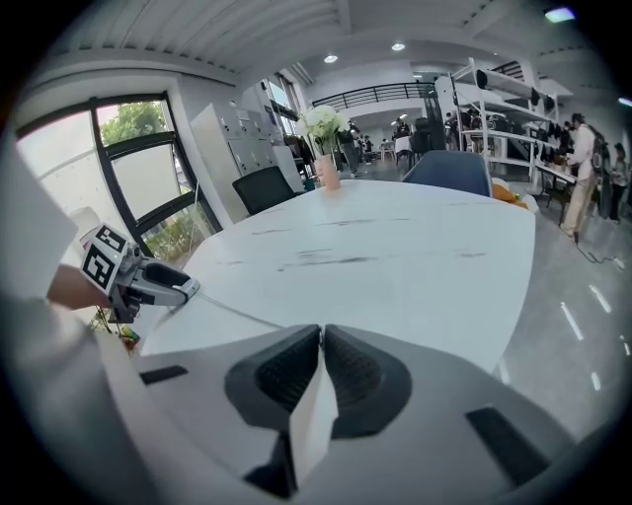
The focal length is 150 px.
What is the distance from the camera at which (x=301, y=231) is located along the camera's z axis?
303 mm

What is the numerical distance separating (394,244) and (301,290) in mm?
131

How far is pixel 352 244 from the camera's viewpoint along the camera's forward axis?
0.213m

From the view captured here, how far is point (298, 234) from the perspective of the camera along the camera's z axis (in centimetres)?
29.5

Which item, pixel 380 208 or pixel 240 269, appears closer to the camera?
pixel 240 269

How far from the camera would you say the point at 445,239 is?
0.525 ft

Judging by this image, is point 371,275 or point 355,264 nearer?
point 371,275

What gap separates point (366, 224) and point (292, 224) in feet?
0.597

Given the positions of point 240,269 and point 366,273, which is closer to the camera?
point 366,273

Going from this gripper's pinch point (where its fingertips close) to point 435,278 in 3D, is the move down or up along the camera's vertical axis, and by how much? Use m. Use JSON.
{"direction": "up", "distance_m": 0.026}

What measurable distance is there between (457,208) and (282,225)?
38.2 centimetres

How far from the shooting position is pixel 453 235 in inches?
6.35

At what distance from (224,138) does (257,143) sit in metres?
0.513

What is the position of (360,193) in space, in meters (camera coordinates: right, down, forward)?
(0.113, -0.167, 0.412)

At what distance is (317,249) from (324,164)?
16.60 inches

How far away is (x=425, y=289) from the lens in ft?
0.387

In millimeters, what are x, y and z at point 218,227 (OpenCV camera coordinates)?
(-1388, -313, 1751)

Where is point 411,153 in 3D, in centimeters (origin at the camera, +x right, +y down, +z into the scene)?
(181.3, -198.5, 244.2)

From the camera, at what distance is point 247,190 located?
1189mm

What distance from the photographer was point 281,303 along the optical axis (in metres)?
0.155

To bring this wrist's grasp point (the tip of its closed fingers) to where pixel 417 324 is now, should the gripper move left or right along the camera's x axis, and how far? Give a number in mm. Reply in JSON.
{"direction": "right", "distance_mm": 80}

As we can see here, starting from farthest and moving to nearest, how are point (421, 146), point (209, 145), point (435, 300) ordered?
1. point (421, 146)
2. point (209, 145)
3. point (435, 300)

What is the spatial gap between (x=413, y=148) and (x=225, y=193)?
3.180 m

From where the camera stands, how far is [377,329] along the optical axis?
104 millimetres

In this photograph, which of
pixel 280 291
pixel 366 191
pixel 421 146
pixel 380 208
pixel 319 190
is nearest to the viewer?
pixel 280 291

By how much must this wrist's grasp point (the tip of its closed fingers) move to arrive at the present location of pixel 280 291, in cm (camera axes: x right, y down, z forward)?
(-4.2, -0.4, 6.5)

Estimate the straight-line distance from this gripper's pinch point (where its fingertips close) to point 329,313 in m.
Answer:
0.028
